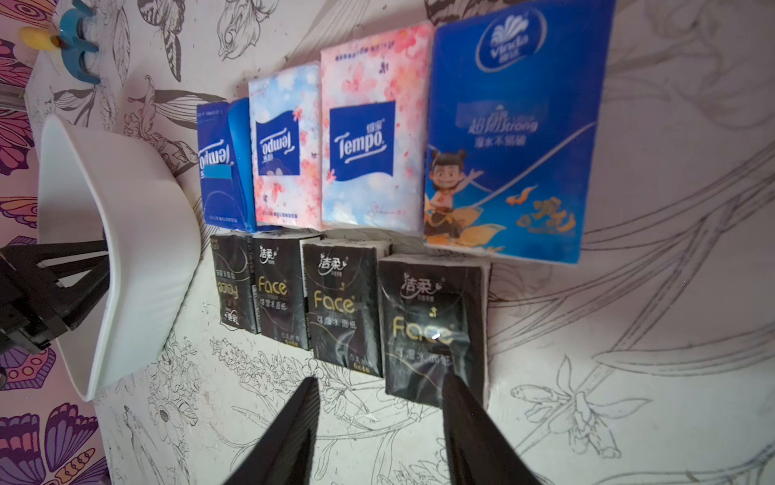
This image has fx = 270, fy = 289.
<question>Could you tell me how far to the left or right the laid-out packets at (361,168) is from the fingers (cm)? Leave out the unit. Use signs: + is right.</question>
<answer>-1.0</answer>
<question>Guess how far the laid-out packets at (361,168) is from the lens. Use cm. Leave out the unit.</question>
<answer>11.8</answer>
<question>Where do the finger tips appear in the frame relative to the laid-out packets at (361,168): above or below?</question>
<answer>below</answer>
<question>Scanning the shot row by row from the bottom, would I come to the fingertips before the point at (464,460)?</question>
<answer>no</answer>
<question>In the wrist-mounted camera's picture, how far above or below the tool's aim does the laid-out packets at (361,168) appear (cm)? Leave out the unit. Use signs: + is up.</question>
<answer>+6.0</answer>
